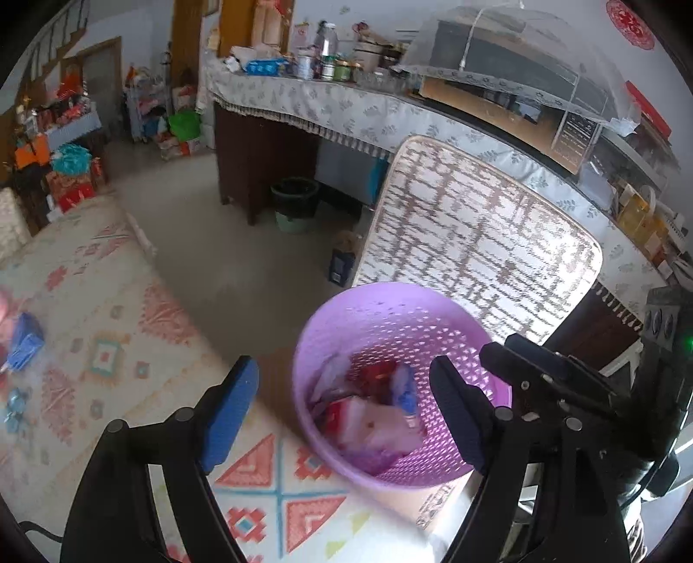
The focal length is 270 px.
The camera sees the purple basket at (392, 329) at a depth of 33.9 cm.
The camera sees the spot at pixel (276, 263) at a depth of 132.9 cm.
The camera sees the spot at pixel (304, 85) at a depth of 73.5 cm.
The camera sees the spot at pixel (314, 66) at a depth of 72.8 cm.
